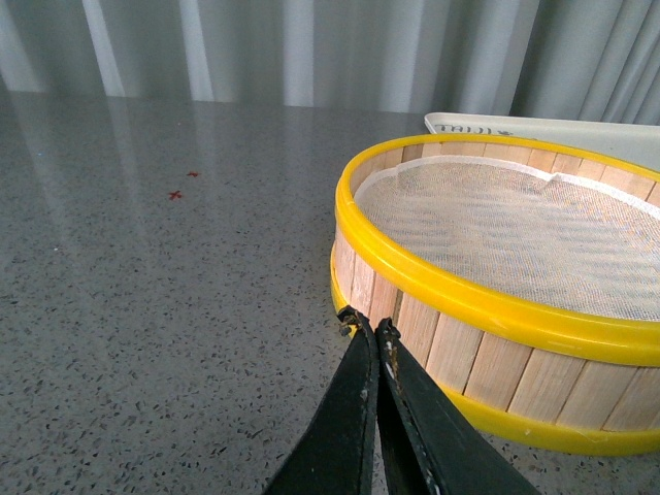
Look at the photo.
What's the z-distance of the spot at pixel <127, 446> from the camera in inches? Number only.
6.5

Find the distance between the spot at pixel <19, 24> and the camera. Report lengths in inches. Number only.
24.1

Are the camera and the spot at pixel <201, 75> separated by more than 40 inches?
no

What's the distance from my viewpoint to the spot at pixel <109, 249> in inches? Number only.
11.2

